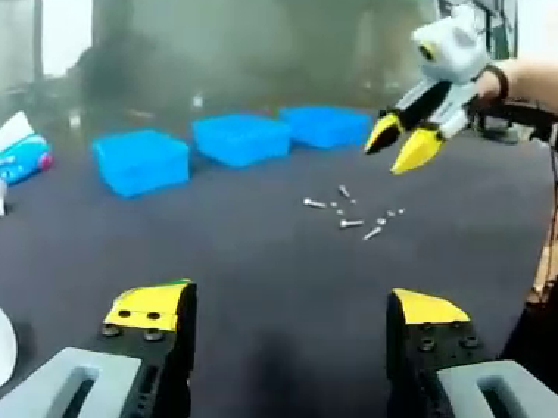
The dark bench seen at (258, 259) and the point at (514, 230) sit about 29 centimetres from each other.
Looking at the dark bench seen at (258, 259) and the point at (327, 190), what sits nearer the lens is the dark bench seen at (258, 259).
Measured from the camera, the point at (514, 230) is 29 centimetres away.
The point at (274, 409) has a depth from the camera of 15 centimetres.
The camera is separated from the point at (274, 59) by 76 centimetres.
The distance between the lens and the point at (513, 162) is 50 centimetres.
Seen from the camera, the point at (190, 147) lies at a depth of 61 centimetres.
